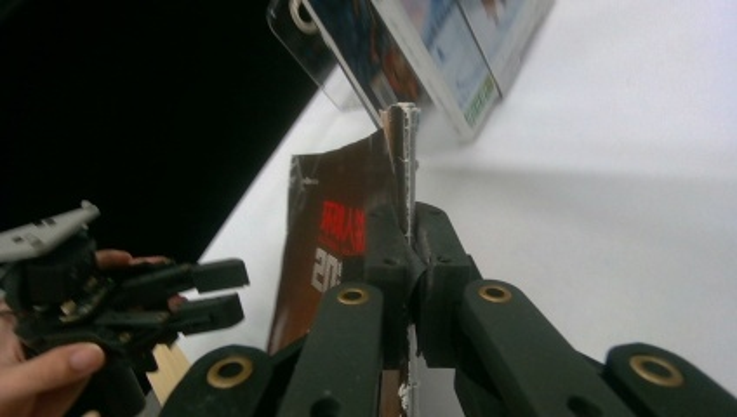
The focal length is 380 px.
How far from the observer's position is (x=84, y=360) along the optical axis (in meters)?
0.231

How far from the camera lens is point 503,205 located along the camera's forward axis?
27.3 cm

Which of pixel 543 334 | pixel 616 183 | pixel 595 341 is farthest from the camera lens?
pixel 616 183

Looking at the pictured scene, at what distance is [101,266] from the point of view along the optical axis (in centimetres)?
27.9

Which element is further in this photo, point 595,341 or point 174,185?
point 174,185

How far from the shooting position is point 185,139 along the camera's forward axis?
1030 millimetres

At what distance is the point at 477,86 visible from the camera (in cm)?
30.5

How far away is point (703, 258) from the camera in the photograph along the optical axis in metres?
0.188

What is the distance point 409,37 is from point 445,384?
225 mm

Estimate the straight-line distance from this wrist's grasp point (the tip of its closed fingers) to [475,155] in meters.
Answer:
0.223

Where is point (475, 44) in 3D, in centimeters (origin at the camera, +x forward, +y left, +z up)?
(29.3, -8.4, 12.8)

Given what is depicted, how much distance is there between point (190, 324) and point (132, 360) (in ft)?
0.147

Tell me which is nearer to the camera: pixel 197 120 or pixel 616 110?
pixel 616 110

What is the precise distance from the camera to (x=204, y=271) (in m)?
0.279

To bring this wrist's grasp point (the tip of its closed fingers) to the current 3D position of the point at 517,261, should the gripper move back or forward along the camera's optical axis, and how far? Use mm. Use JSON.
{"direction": "forward", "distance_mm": 131}

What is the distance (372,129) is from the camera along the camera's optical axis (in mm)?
429

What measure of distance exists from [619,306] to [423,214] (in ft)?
0.505

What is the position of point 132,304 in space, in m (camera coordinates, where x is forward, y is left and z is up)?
(0.273, 0.171, -0.070)

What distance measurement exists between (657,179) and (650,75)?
8.8 centimetres

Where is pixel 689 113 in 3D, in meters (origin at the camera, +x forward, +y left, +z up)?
(0.230, -0.197, 0.058)

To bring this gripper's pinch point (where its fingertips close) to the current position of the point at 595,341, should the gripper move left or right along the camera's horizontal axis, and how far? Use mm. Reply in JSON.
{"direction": "right", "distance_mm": 110}

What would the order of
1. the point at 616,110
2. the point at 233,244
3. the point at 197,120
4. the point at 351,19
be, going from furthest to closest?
the point at 197,120, the point at 233,244, the point at 351,19, the point at 616,110

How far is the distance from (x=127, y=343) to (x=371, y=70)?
0.278m

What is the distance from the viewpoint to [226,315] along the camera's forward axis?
0.879 feet

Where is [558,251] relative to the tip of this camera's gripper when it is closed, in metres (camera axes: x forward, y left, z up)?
(0.119, -0.109, -0.019)

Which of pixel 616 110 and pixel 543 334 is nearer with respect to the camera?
pixel 543 334

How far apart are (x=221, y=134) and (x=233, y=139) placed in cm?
3.6
